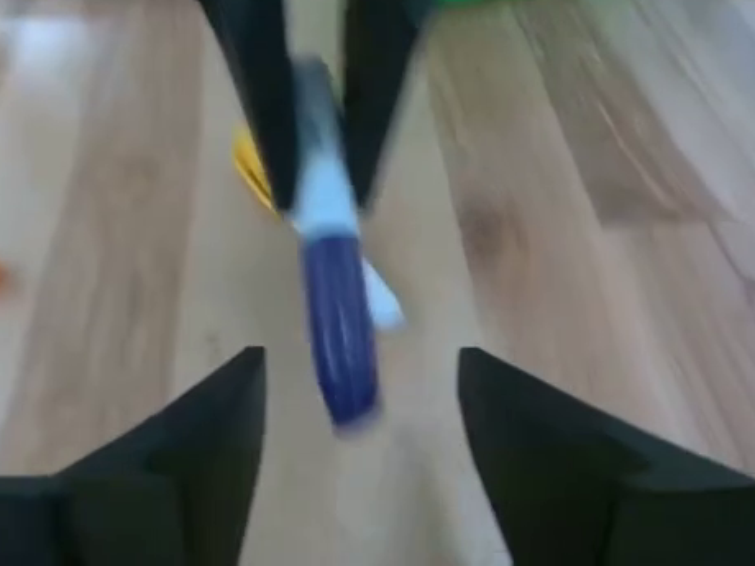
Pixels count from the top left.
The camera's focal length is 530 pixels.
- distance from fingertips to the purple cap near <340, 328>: 2 cm
